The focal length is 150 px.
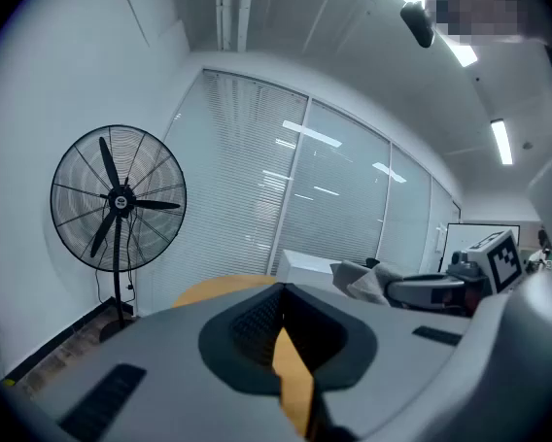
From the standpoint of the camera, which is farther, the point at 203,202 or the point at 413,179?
the point at 413,179

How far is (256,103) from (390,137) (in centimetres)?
153.8

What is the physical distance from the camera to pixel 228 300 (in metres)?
0.083

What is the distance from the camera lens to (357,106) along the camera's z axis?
121.1cm

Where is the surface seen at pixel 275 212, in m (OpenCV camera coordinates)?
(-0.004, -0.068, 1.136)

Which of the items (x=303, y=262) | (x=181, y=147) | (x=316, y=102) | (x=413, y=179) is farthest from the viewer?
(x=413, y=179)

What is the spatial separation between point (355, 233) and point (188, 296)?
1.340 meters

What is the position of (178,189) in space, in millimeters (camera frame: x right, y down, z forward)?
(-608, -188, 809)

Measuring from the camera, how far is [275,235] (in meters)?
1.135

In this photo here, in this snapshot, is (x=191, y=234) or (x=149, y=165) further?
(x=191, y=234)

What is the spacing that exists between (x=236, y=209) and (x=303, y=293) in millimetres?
1046

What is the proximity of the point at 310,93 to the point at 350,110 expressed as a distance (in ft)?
1.504

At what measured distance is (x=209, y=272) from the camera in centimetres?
105.8

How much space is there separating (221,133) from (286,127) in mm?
543

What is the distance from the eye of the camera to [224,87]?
0.991 m

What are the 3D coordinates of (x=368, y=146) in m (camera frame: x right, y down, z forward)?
(0.968, -0.777, 1.266)

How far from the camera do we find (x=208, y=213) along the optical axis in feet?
3.429

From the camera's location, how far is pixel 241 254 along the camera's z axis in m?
1.102

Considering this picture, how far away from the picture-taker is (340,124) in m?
1.200

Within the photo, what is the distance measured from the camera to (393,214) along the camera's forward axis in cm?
135.2

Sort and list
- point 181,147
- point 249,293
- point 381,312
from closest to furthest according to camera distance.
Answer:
point 381,312 < point 249,293 < point 181,147

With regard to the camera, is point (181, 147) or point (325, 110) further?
point (325, 110)

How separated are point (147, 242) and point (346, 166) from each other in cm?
164.2
